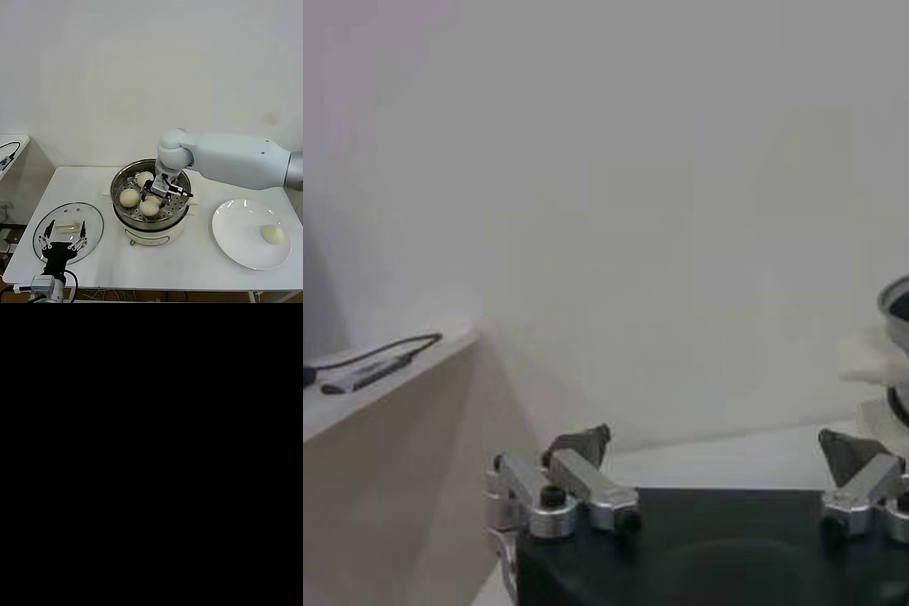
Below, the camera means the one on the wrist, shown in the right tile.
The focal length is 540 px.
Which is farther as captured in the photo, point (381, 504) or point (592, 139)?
point (381, 504)

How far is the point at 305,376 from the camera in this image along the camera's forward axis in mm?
616

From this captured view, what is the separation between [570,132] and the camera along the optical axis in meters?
0.678

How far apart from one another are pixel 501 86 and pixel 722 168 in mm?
287

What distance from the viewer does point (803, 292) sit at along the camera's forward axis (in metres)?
0.644

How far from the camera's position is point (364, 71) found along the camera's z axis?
72.9cm

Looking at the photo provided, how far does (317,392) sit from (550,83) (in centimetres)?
42.3

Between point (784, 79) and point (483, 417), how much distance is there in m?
0.590

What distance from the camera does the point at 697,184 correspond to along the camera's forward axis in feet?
2.140

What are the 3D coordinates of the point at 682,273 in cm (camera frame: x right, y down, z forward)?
(9.8, -3.6, 67.8)

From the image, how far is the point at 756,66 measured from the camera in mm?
609

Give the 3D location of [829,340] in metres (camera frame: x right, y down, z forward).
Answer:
(0.280, 0.047, 0.646)

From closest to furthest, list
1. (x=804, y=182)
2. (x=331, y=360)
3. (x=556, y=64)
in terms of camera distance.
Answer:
(x=804, y=182)
(x=556, y=64)
(x=331, y=360)

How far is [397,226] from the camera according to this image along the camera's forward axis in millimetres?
759

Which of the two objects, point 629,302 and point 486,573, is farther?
point 486,573

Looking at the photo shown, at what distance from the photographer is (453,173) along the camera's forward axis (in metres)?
0.725

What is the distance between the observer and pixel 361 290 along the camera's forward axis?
792mm

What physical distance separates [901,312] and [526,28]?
1.781 feet

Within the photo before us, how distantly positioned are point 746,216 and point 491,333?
370 millimetres

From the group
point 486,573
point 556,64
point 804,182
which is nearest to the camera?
point 804,182

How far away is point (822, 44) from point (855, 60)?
41 millimetres

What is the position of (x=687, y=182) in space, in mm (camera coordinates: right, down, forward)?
(100, -147, 654)

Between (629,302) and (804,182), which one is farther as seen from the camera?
(629,302)
